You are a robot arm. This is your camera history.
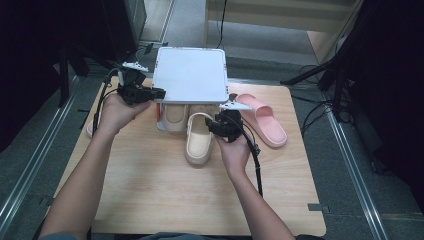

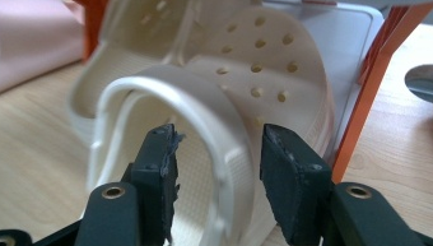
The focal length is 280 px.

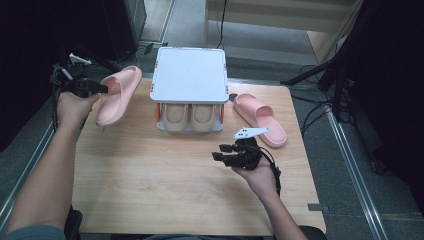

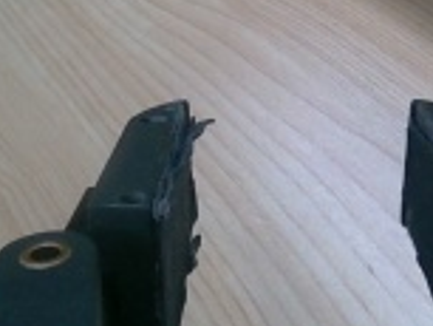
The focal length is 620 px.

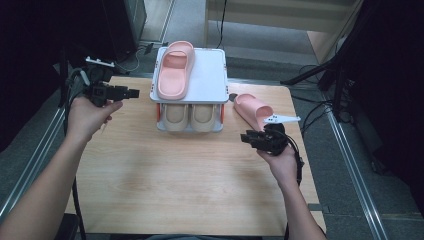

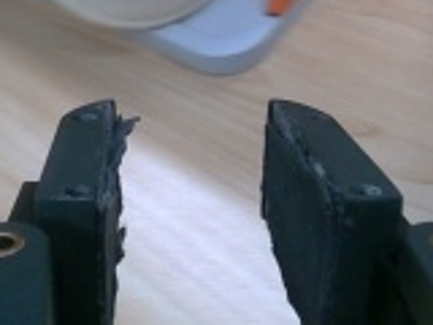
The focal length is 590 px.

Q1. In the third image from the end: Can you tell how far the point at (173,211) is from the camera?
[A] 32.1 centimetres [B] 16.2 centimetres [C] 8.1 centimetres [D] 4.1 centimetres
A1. C

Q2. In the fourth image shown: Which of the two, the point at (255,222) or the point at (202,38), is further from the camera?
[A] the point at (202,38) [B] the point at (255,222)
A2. A

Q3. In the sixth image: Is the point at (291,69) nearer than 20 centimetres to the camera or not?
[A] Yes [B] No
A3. B

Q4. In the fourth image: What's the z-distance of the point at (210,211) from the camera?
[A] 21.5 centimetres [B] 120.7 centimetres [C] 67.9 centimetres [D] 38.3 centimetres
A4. A

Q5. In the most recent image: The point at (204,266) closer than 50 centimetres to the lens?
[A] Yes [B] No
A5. A

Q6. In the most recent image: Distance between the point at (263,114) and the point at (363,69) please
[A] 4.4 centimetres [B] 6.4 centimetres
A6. A

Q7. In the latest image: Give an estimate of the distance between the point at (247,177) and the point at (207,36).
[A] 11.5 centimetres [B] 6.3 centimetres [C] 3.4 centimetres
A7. B

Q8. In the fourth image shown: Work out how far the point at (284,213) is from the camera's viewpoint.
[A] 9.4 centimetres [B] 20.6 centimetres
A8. B

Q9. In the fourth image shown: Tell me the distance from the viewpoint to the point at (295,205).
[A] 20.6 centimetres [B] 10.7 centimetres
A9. A

